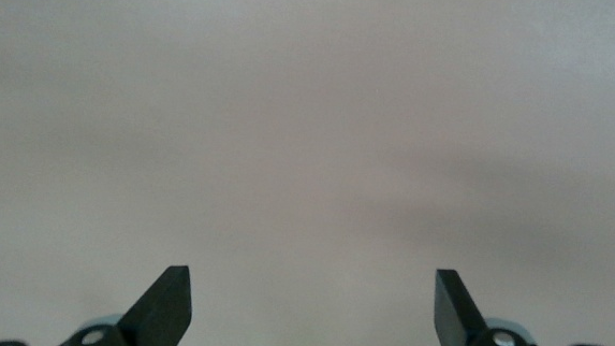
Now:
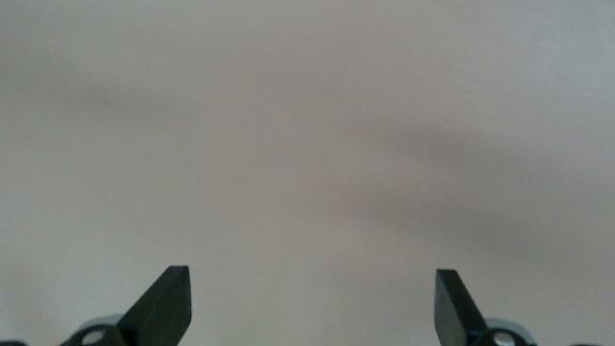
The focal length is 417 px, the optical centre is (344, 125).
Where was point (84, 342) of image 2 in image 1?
on the gripper
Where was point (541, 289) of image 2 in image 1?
[588, 270]
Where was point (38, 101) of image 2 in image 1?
[107, 122]
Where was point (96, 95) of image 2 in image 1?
[156, 112]
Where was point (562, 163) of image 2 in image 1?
[596, 142]
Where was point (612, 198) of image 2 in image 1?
out of view
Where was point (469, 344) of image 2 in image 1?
on the gripper
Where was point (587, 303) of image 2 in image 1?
out of view
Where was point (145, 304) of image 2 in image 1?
on the gripper
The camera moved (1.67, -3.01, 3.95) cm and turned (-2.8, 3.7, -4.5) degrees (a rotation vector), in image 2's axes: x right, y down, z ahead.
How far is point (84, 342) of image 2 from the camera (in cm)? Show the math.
Match in image 1: it moves with the camera, so can't triangulate
Estimated depth ≈ 10.2 cm
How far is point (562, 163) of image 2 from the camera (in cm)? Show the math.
Match in image 1: (596, 142)
Lens distortion: small
Corrected for the turn = (596, 142) rotated by (2.8, -3.7, 4.5) degrees = (559, 139)
Disparity in y = 139 - 163 = -24 px
Pixels from centre = 139 - 125 = 14 px
Depth = (focal length · move down - pixels from centre · move ahead) / disparity = (417 · (-3.01) - 14 · 3.95) / (-24) = (-1255.17 - 55.3) / (-24) = -1310.47 / (-24) = 54.6 cm
